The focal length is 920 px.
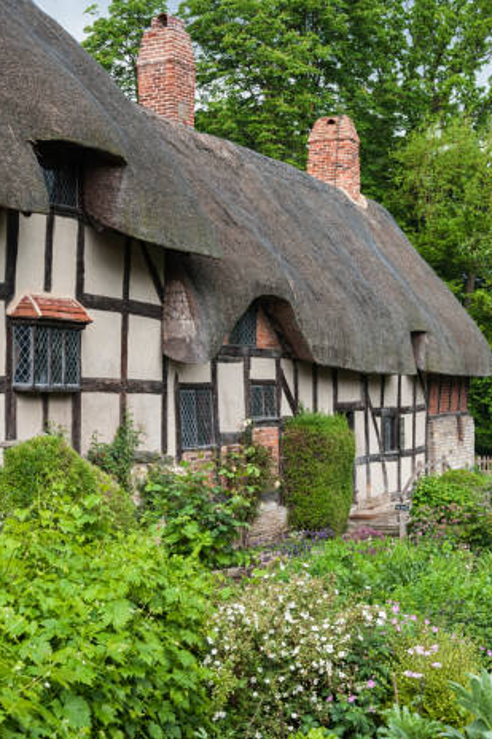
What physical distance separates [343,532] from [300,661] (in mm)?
8569

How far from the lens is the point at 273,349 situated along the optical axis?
13.4 meters

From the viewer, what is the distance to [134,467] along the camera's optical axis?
10.2 metres

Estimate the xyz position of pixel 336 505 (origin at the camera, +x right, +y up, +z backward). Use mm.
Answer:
(1317, -1975, -13381)

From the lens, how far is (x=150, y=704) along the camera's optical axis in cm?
403

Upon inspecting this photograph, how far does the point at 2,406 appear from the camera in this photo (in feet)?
28.3

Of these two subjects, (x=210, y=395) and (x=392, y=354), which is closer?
(x=210, y=395)

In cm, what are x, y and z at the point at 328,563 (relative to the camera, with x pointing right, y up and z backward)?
(72, -169, -805)

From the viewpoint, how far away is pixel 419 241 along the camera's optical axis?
26844 millimetres

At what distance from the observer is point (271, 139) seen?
24684mm

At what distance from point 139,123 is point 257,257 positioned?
2.51m

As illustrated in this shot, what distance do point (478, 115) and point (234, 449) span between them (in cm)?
2080

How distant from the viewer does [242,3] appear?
78.9 ft

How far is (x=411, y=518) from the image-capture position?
12625 millimetres

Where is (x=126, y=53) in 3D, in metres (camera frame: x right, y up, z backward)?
(-3.18, 8.43, -24.76)

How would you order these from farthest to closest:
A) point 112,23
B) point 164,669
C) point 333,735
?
point 112,23 > point 333,735 > point 164,669

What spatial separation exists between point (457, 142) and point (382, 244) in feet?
26.4

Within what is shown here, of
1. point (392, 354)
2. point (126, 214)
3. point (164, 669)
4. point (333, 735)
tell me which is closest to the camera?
point (164, 669)

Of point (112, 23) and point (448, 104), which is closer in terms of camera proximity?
point (112, 23)

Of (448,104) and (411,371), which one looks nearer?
(411,371)

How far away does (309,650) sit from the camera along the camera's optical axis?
5308 millimetres

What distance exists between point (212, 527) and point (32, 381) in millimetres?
2806

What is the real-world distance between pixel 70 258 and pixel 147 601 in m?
5.93
